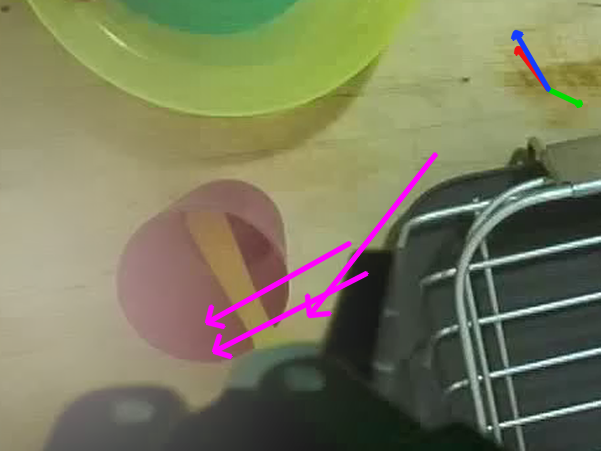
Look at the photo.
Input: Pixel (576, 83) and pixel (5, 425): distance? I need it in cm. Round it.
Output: The distance is about 37 cm.
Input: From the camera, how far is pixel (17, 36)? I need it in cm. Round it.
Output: Around 51 cm.
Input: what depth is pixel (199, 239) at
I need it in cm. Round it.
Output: Its depth is about 46 cm.
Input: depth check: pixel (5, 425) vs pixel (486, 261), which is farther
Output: Looks like pixel (5, 425).
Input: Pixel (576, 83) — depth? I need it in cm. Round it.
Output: Roughly 48 cm from the viewpoint.
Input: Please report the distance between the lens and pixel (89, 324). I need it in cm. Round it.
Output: It's about 55 cm away.
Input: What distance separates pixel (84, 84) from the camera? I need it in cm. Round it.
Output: 51 cm, roughly.
